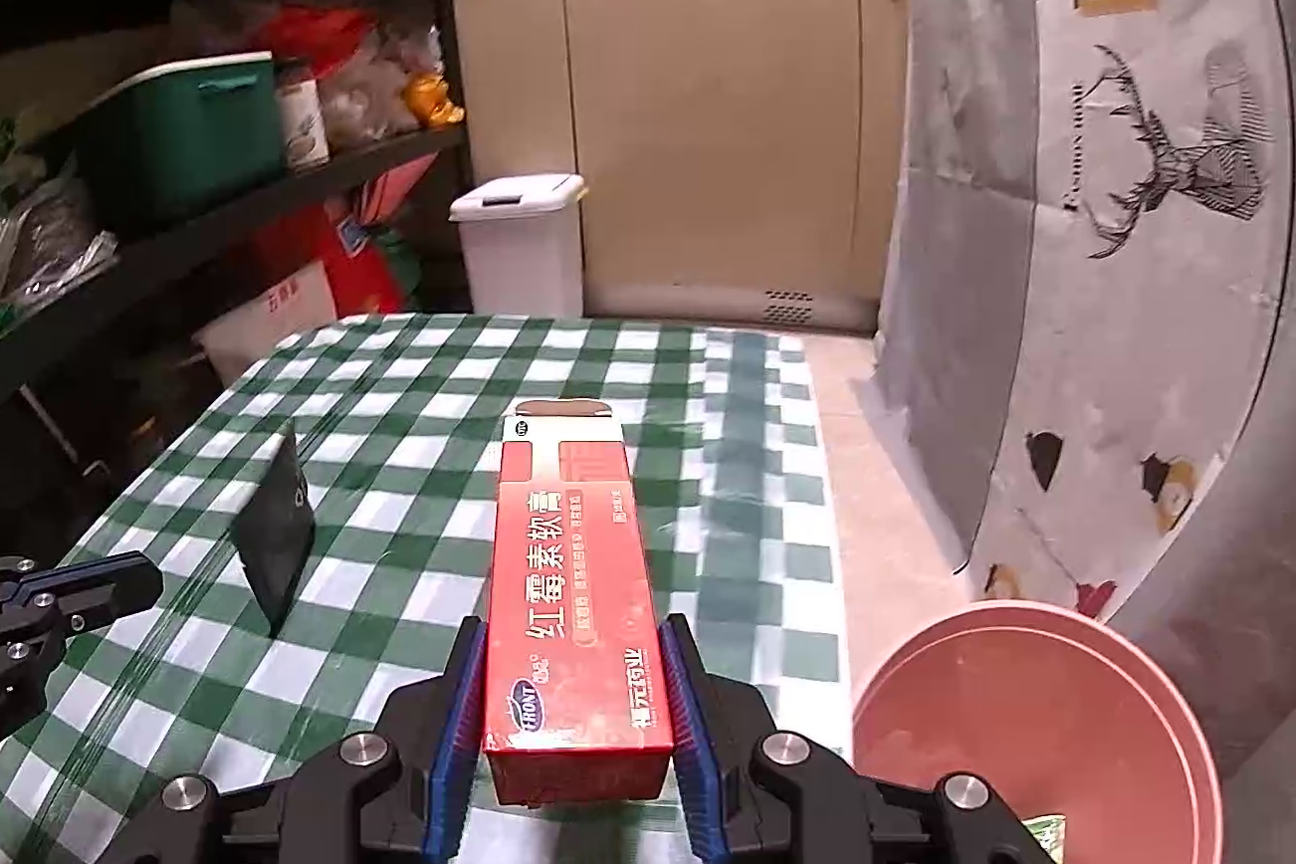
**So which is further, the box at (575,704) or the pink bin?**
The pink bin.

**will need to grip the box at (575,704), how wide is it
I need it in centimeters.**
3.3 cm.

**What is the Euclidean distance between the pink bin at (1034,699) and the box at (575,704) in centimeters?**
36.0 cm.

